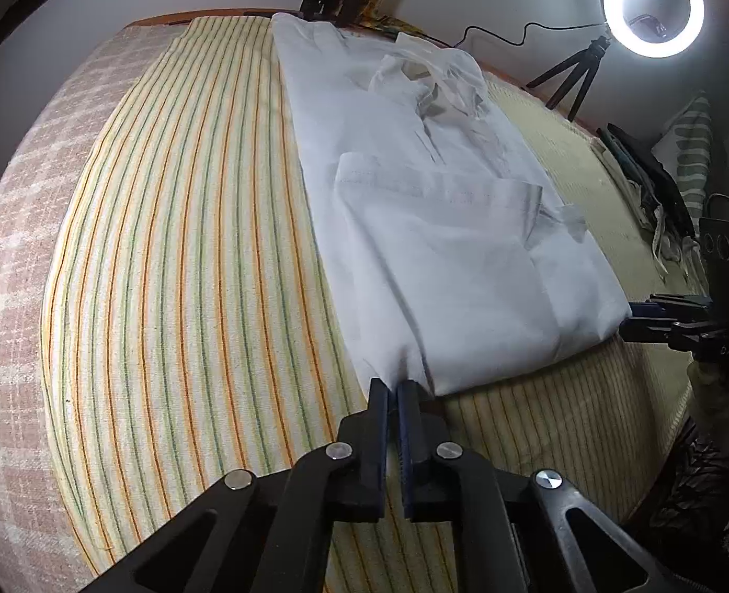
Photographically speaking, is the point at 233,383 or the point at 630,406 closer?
the point at 233,383

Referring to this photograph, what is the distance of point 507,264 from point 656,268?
1.271ft

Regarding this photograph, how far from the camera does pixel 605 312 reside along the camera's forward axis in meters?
0.176

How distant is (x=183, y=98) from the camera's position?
16.6 cm

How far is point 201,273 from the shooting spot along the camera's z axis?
0.414 feet

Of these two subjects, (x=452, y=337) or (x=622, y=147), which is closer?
(x=452, y=337)

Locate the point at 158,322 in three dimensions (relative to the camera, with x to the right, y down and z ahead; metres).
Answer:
(-0.084, 0.010, 0.112)

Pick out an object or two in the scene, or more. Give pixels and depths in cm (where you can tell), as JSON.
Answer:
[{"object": "lit ring light", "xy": [650, 2]}, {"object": "white shirt", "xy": [434, 212], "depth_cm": 16.0}, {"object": "striped cloth", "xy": [183, 265], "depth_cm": 12.5}]

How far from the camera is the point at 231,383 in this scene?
11.3 centimetres

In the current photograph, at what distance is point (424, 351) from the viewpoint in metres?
0.124

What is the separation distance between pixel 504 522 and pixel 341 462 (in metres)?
0.041

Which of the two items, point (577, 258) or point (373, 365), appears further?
point (577, 258)

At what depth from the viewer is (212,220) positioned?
5.43 inches

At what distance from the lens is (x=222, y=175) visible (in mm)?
150

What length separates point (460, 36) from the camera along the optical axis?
0.384 metres

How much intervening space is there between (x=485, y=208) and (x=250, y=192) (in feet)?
0.426

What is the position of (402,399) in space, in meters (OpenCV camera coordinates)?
(0.012, 0.034, 0.101)

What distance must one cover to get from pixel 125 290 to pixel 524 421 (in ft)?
0.672
